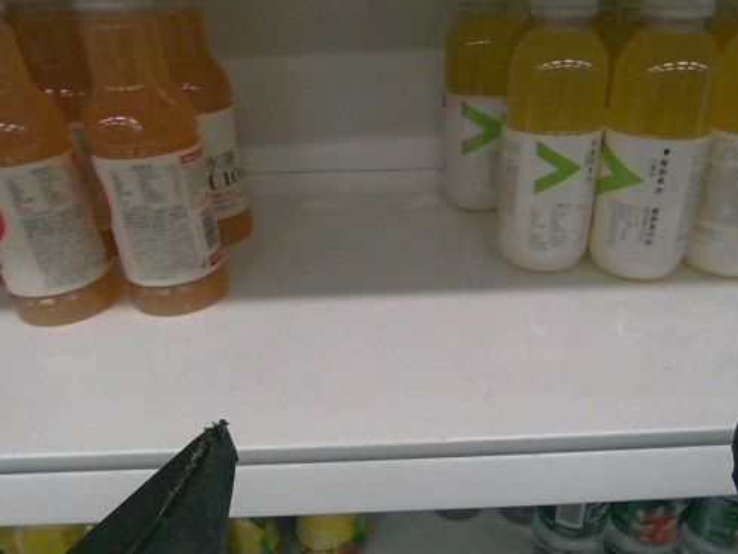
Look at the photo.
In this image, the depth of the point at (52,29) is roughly 16.9 in.
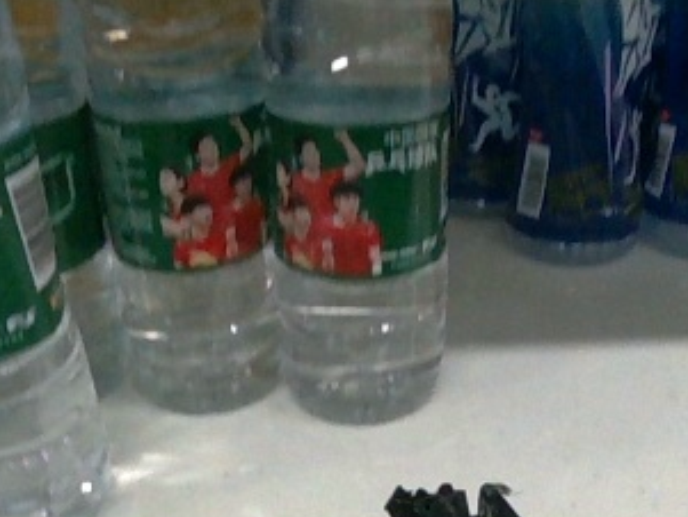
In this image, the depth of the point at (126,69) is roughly 11.6 in.
